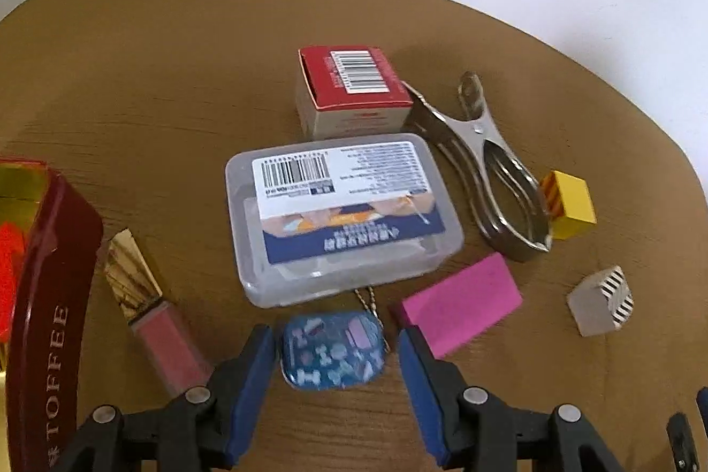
Q: Getting the white striped cube located at 601,301 to the red box located at 352,91 means moving it which way on screen, right or left?
A: left
Q: in this photo, which way does the small blue patterned charm have to slide to end up at the yellow cube located at 570,205: right or left?
A: right
Q: Locate the pink lip gloss first; is the yellow cube located at 570,205 on its left or right side in the image?
A: right
Q: Toward the pink block located at 462,303: must the white striped cube located at 601,301 shift left or right in the frame?
A: left
Q: Which way, up or down in the image, would the red box located at 352,91 have to slide to end up at the small blue patterned charm?
A: down
Q: If the robot picked up the yellow cube located at 570,205 and carried it over to the small blue patterned charm, would it move up or down in the image?
A: down
Q: Is the small blue patterned charm under 70 mm across? (yes/no)
A: Yes
Q: Is the white striped cube located at 601,301 down or up from the red box located at 352,91 as it appears in the image?
A: down
